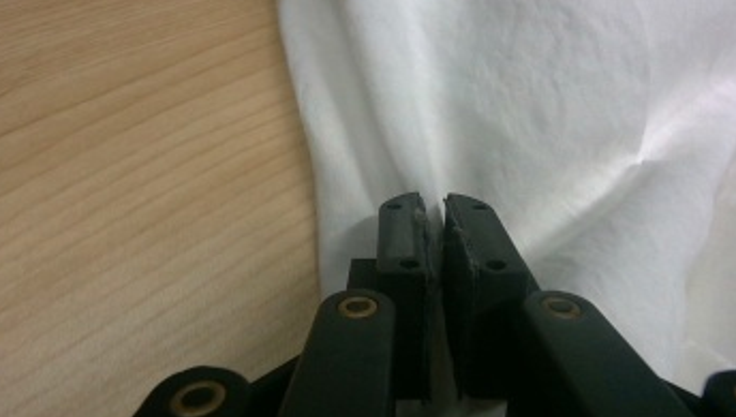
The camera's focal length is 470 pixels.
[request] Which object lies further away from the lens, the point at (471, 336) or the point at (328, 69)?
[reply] The point at (328, 69) is further away.
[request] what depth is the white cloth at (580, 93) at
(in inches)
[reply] The white cloth at (580, 93) sits about 5.3 in away.
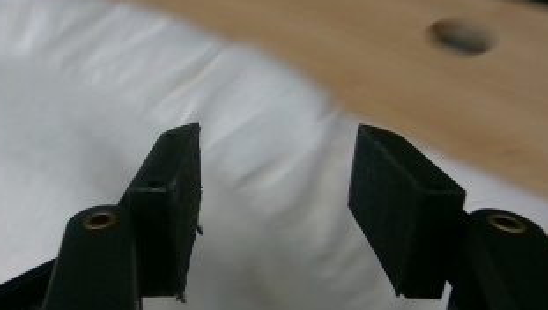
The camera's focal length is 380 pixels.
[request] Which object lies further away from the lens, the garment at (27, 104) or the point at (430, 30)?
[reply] The point at (430, 30) is further away.
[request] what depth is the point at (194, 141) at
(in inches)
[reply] The point at (194, 141) sits about 4.0 in away.
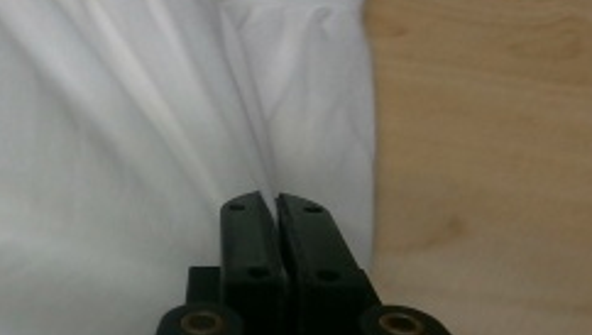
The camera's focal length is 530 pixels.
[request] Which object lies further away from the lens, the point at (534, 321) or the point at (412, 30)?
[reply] The point at (412, 30) is further away.
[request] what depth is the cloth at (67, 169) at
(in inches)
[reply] The cloth at (67, 169) sits about 5.5 in away.
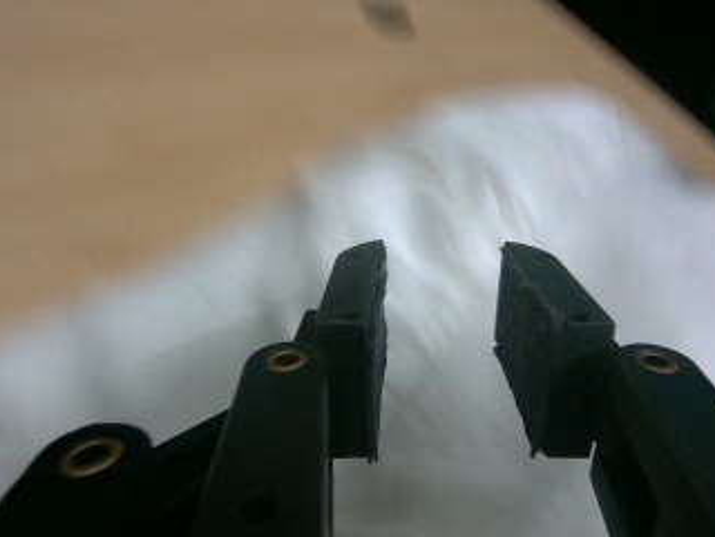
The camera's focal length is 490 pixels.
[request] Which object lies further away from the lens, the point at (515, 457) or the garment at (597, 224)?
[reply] The garment at (597, 224) is further away.
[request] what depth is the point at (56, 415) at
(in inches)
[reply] The point at (56, 415) sits about 6.6 in away.
